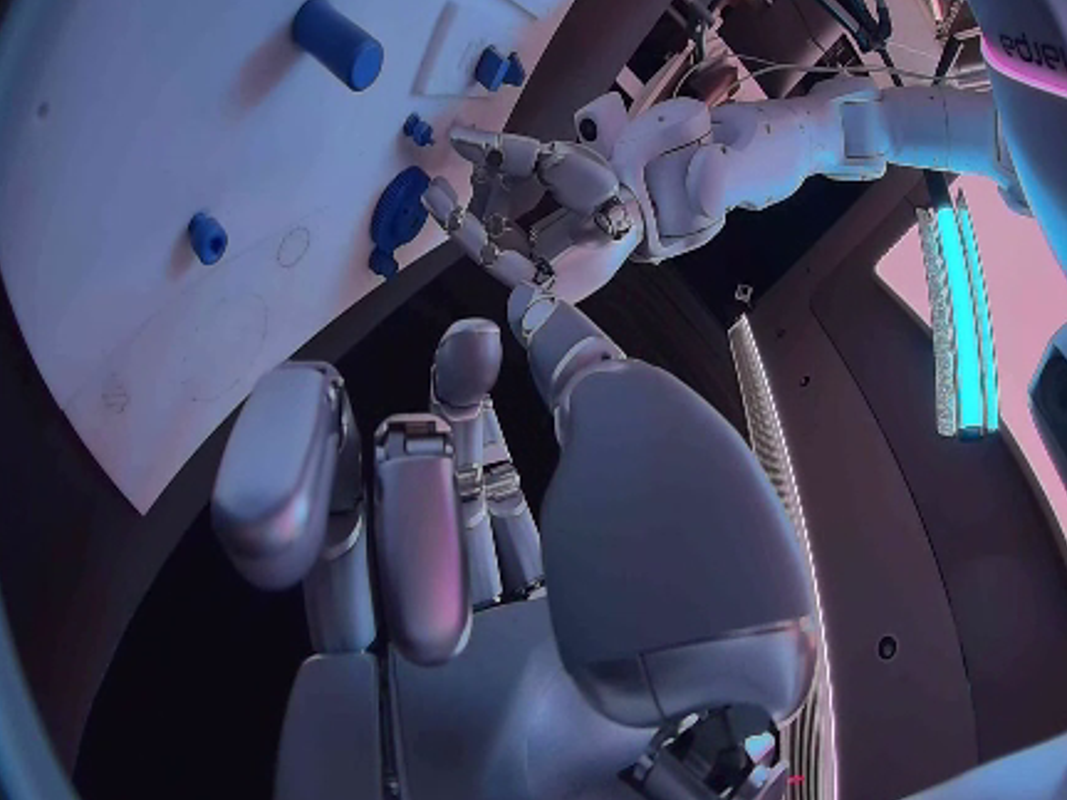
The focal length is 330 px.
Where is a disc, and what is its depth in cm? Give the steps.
Location: (399, 209)
Opposite edges: (383, 246), (421, 171)
Size in the image = √((421 − 383)² + (246 − 171)²) = 84 px
True size ≈ 5.7 cm
Distance = focal length × true size / size in the image = 330 × 5.7 / 84 = 22.4 cm
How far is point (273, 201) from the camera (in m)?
0.123
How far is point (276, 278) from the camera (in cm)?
15.7
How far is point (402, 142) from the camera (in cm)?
19.5
